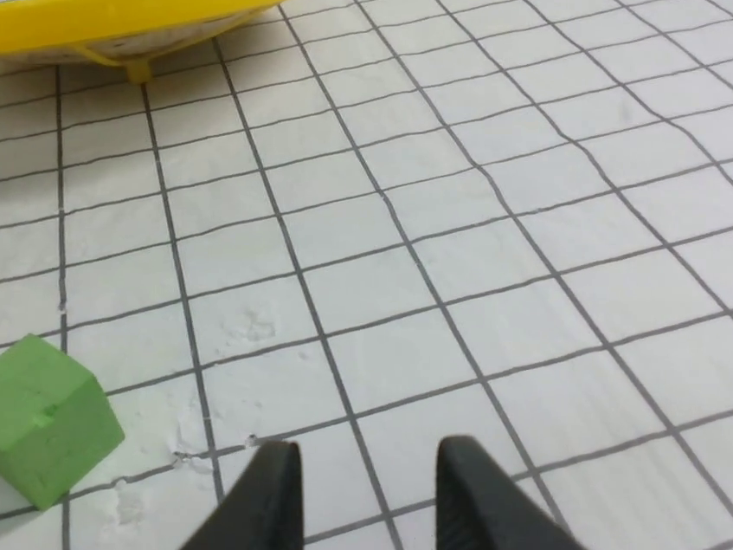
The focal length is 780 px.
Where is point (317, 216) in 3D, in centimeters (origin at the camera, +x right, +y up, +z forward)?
(-2.2, 2.6, 35.0)

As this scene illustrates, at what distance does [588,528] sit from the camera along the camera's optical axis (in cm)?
23.1

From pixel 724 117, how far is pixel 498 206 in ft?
0.416

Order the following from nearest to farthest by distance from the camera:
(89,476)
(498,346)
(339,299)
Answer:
(89,476) → (498,346) → (339,299)

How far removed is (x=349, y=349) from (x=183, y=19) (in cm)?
16.7

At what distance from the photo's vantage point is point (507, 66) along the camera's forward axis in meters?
0.436

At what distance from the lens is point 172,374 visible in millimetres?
285

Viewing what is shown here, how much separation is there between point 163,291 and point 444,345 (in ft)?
0.388

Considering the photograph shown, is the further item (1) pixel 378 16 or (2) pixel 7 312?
(1) pixel 378 16

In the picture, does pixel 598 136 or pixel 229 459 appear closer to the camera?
pixel 229 459

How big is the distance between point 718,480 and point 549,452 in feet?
0.161

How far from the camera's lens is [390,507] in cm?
23.9

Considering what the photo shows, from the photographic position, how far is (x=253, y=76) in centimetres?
45.0

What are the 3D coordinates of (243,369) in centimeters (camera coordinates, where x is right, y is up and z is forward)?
(-4.5, -3.5, 28.5)

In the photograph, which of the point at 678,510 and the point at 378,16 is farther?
the point at 378,16

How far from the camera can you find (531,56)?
0.442 meters

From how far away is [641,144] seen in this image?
14.66 inches

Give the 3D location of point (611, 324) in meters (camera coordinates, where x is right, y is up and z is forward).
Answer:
(0.089, -0.018, 0.290)

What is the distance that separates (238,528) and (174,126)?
0.357m

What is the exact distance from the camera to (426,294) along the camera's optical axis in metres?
0.307

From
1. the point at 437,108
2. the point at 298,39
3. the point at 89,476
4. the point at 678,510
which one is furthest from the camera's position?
the point at 298,39

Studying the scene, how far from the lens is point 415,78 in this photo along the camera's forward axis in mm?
435

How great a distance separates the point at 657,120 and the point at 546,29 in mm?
110
